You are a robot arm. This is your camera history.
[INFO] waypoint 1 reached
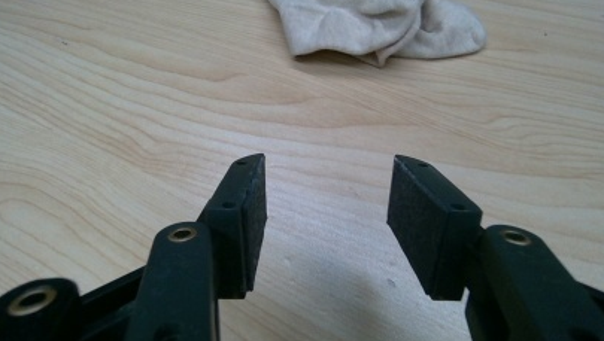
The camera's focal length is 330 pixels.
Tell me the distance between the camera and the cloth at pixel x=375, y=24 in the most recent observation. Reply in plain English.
The cloth at pixel x=375, y=24 in the most recent observation appears at a camera distance of 192 millimeters.

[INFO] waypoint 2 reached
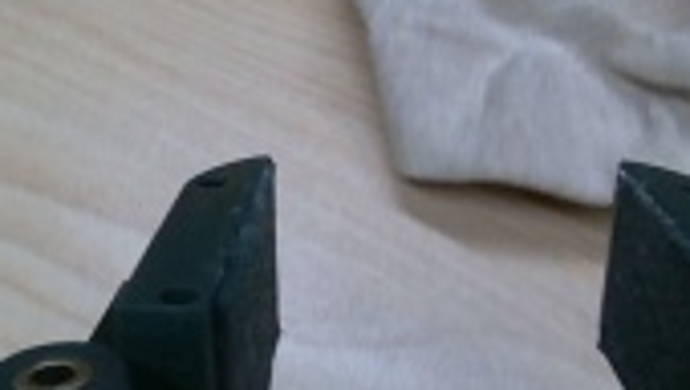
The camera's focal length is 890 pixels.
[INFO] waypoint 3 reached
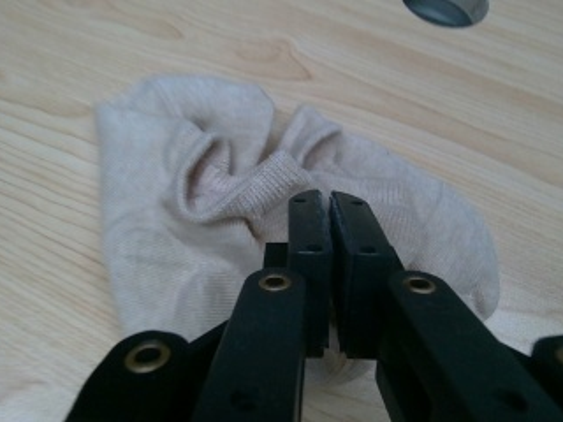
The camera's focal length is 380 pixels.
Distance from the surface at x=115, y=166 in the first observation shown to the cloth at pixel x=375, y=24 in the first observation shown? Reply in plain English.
As the crow flies, the cloth at pixel x=375, y=24 in the first observation shown to the surface at x=115, y=166 in the first observation shown is 165 millimeters.

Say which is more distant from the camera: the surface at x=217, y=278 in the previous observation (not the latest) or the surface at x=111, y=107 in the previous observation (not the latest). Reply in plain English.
When the surface at x=217, y=278 in the previous observation (not the latest) and the surface at x=111, y=107 in the previous observation (not the latest) are compared by camera distance, the farther is the surface at x=111, y=107 in the previous observation (not the latest).

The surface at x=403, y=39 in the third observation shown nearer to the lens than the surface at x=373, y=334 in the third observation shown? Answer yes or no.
No.

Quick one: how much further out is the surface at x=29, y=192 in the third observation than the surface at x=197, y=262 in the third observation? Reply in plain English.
The surface at x=29, y=192 in the third observation is more remote from the camera than the surface at x=197, y=262 in the third observation by 56 millimeters.

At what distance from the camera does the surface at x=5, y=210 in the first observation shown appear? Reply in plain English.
From where the picture was taken, the surface at x=5, y=210 in the first observation shown is about 151 millimeters away.

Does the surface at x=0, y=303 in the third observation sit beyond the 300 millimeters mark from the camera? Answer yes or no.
No.

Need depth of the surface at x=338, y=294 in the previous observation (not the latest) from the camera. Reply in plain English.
The surface at x=338, y=294 in the previous observation (not the latest) has a depth from the camera of 176 millimeters.

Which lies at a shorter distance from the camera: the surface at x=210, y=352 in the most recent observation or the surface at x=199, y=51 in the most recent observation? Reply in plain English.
Comparing how far the surface at x=210, y=352 in the most recent observation and the surface at x=199, y=51 in the most recent observation are from the camera, the nearer is the surface at x=210, y=352 in the most recent observation.

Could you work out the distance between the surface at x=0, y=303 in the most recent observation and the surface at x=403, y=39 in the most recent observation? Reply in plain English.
The segment joining the surface at x=0, y=303 in the most recent observation and the surface at x=403, y=39 in the most recent observation has a length of 209 millimeters.

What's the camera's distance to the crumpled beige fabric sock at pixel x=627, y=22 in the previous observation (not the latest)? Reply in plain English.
The estimated depth of the crumpled beige fabric sock at pixel x=627, y=22 in the previous observation (not the latest) from the camera is 180 millimeters.

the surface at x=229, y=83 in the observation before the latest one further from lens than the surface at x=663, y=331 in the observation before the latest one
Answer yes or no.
Yes.

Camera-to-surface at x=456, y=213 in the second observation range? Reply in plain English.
Measured from the camera, the surface at x=456, y=213 in the second observation is 188 millimeters away.

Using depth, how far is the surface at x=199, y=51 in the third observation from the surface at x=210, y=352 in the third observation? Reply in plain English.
Measured point to point, the surface at x=199, y=51 in the third observation and the surface at x=210, y=352 in the third observation are 160 millimeters apart.

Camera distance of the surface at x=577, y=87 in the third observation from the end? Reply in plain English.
The scene depth at the surface at x=577, y=87 in the third observation from the end is 187 millimeters.

